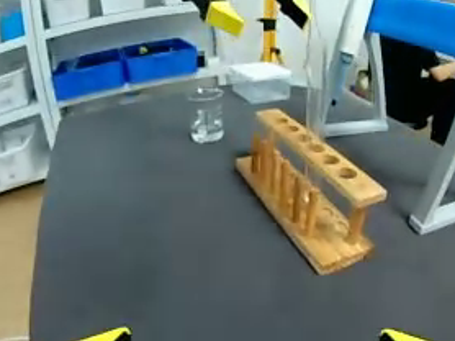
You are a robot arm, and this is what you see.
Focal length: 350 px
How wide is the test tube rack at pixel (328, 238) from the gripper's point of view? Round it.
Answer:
4 inches.
